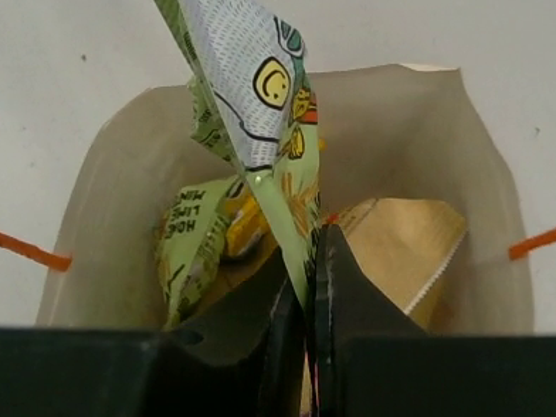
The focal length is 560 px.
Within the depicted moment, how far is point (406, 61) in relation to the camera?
1.651 ft

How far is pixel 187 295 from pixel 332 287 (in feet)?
0.421

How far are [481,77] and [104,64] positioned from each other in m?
0.341

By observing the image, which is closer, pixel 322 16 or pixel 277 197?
pixel 277 197

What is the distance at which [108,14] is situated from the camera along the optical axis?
1.705ft

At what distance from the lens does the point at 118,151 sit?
20.1cm

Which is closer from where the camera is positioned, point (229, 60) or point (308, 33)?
point (229, 60)

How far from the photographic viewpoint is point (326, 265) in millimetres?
112

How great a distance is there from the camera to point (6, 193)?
18.79 inches

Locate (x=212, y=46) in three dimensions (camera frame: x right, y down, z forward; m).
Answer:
(-0.012, -0.029, 0.099)

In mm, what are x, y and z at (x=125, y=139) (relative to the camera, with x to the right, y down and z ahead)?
(-53, -25, 202)

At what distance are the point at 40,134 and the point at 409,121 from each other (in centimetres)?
37.2

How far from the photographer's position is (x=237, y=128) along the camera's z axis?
0.334 feet

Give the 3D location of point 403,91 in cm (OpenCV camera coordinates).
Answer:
(4.8, -4.5, 20.8)

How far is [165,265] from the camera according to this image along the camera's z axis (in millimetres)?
224

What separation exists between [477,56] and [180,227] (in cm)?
37.8

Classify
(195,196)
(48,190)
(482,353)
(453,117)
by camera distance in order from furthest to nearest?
(48,190) > (195,196) > (453,117) > (482,353)

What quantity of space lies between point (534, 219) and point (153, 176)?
349 mm

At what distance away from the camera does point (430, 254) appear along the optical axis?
0.216 metres

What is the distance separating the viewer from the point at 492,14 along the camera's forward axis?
50.4cm

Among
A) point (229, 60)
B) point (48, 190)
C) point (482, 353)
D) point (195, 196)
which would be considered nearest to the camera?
point (482, 353)

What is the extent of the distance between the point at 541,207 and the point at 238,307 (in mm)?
427

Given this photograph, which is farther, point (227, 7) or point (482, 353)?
point (227, 7)
